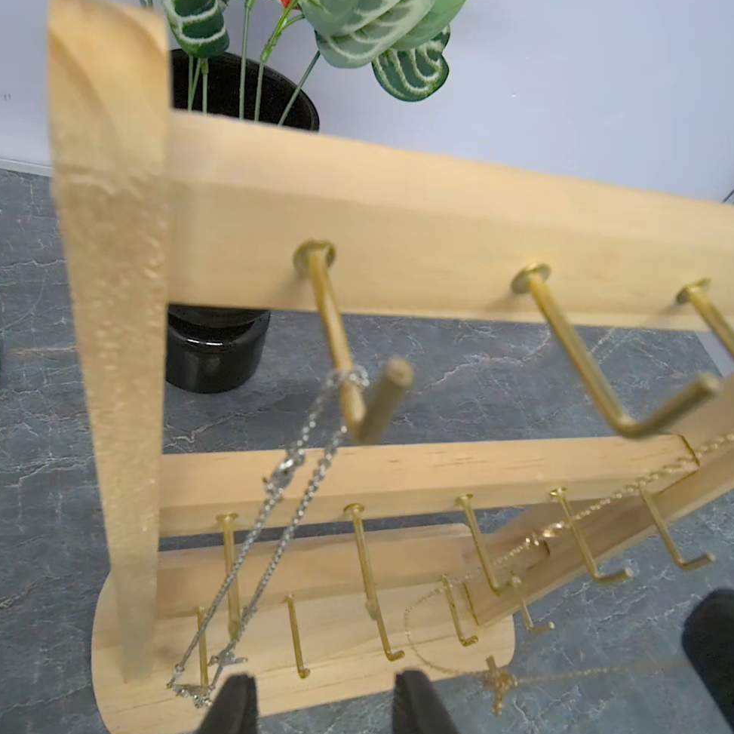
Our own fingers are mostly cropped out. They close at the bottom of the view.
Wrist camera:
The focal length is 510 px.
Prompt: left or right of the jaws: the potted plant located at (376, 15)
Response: Right.

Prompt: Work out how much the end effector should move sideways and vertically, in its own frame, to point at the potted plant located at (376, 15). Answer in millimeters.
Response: Right by 29 millimeters, up by 136 millimeters.

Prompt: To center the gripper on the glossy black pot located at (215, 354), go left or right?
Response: Left.

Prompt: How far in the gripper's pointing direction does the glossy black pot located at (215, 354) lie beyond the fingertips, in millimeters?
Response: About 264 millimeters.

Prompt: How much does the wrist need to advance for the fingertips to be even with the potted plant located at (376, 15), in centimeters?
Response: About 23.0 centimeters.

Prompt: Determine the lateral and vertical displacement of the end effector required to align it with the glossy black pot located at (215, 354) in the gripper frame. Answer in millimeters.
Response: Left by 67 millimeters, down by 35 millimeters.

